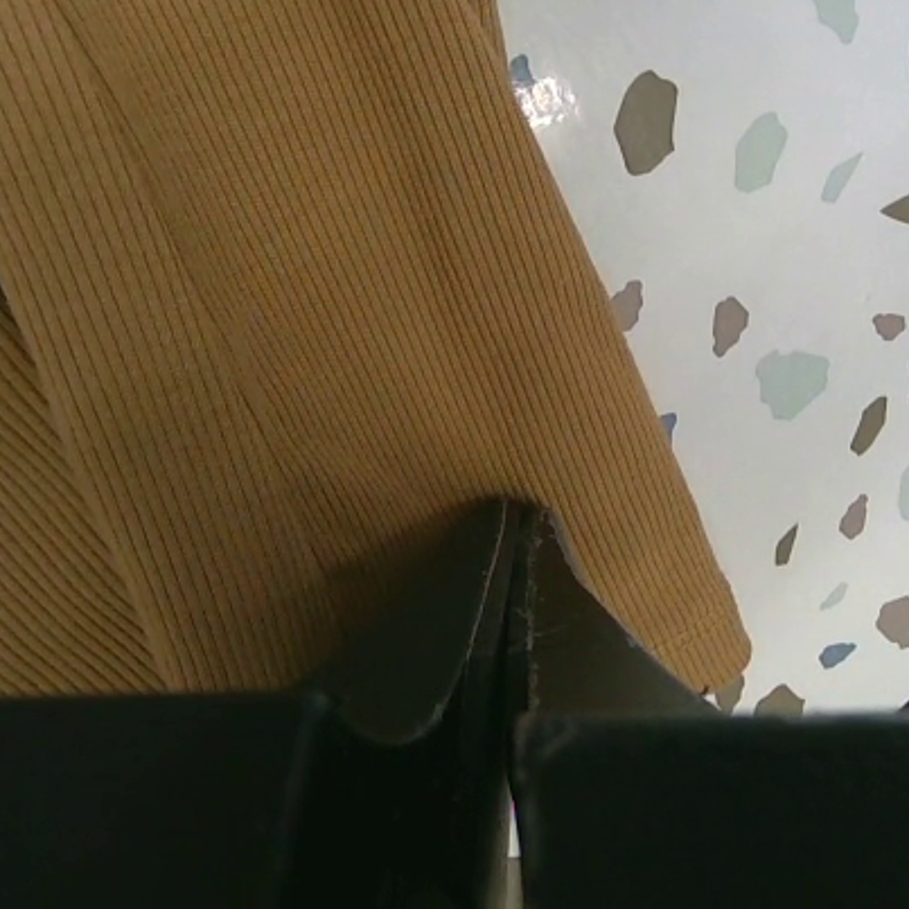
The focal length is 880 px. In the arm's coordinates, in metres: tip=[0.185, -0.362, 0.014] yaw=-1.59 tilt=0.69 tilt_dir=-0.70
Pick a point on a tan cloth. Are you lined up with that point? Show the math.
Tan cloth: at (215, 283)
Where the gripper would land if it went straight down: (506, 507)
Offset right in the image ~ -0.044 m
Offset up in the image ~ 0.044 m
Image right, in the arm's axes = (cos(yaw), sin(yaw)) = (cos(-1.59), sin(-1.59)) = (-0.019, -1.000)
Image up, in the arm's axes = (-sin(yaw), cos(yaw)) = (1.000, -0.019)
Move = offset right * image right + offset up * image up = -0.044 * (-0.019, -1.000) + 0.044 * (1.000, -0.019) = (0.045, 0.043) m
New position = tip + move = (0.185, -0.362) + (0.045, 0.043) = (0.230, -0.319) m
Length of the move = sqrt(0.045**2 + 0.043**2) = 0.062 m
Lined up (within 0.02 m)? 0.062 >= 0.02, so no
